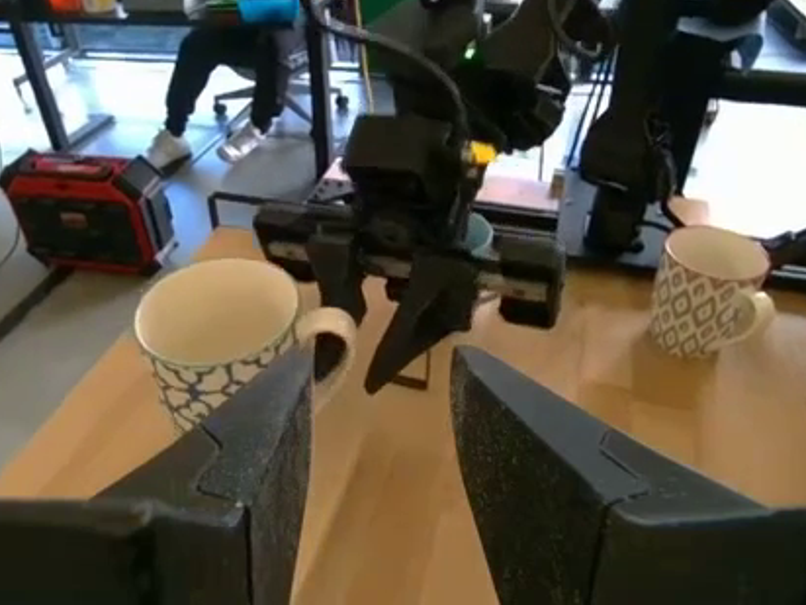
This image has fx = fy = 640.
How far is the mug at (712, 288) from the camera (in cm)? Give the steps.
True span ≈ 11.5 cm
Edge pixels: (712, 228), (712, 351)
Span in pixels = 351 - 228 = 123 px
Distance from the camera = focal length * true span / span in pixels = 640 * 11.5 / 123 = 59.8 cm
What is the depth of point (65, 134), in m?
3.183
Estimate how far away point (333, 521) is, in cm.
49.7
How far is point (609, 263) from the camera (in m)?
0.718
